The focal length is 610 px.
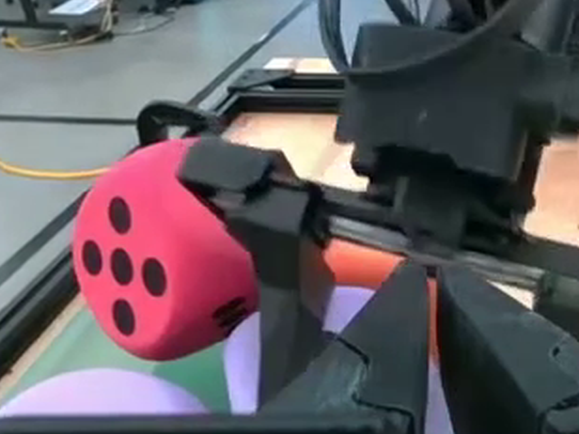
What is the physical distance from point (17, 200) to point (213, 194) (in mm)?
2288

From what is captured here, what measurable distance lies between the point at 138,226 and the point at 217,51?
133.46 inches

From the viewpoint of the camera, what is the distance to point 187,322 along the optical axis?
27.0 centimetres

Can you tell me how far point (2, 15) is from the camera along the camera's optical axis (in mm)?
4661

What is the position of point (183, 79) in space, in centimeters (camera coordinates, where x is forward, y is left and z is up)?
(317.0, 53.3, 70.5)

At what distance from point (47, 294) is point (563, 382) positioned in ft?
1.298

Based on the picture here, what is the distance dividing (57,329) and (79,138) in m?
2.465

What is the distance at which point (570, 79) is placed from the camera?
140mm

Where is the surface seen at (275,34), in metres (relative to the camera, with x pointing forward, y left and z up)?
(3.686, 0.080, 1.111)

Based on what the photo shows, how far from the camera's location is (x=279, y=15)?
4012 millimetres

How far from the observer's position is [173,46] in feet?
12.138

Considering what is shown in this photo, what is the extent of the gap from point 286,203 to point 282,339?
0.044 metres

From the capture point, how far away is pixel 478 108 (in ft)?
0.466

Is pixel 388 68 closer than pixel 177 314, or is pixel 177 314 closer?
pixel 388 68

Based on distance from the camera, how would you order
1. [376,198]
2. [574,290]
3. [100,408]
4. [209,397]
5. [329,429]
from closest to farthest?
[329,429], [574,290], [376,198], [100,408], [209,397]

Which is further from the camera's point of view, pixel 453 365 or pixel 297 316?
pixel 297 316

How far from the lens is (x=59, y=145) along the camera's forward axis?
2.662m

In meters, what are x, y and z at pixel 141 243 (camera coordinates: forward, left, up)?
(0.276, 0.063, -0.011)

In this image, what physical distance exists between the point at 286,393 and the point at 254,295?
21.3cm

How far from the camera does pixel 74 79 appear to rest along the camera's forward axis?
333.7cm

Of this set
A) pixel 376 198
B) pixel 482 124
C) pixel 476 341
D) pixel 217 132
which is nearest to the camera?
pixel 476 341

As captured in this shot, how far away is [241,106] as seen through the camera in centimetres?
65.6

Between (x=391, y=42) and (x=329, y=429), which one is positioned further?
(x=391, y=42)
